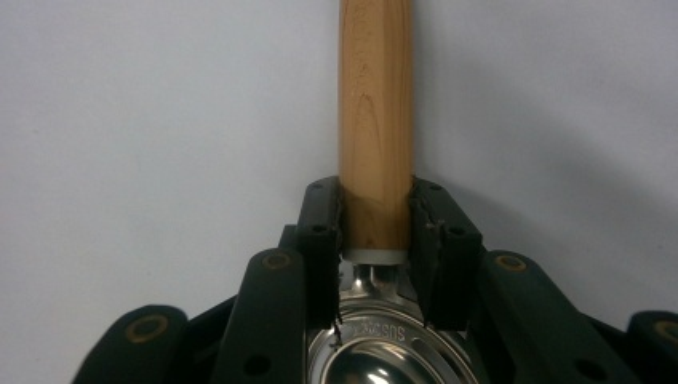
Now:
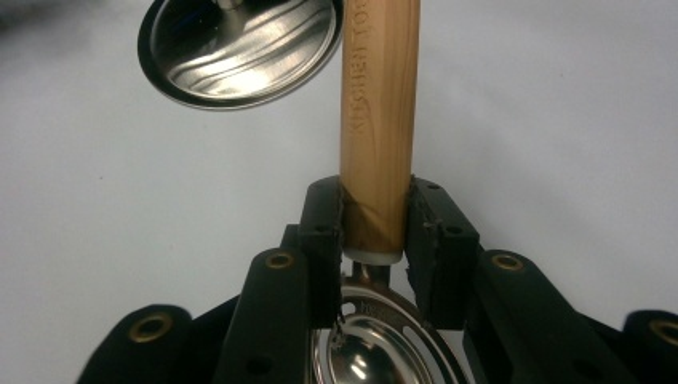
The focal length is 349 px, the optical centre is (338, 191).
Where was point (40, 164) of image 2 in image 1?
out of view
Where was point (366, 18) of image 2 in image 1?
moved
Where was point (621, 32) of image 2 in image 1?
out of view
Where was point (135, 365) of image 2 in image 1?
on the gripper
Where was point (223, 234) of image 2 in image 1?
[95, 103]
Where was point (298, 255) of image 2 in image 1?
on the gripper
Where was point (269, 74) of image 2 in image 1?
out of view
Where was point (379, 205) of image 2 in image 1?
moved
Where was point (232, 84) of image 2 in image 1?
out of view
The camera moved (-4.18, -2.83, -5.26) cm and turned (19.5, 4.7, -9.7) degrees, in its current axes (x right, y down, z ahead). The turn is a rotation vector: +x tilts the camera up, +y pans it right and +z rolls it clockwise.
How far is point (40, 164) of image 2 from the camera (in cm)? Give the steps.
Match in image 1: out of view, so can't triangulate
Depth by eye ~ 21.6 cm
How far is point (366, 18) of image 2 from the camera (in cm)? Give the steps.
Match in image 1: it moved, so can't triangulate
Depth by eye ~ 9.0 cm
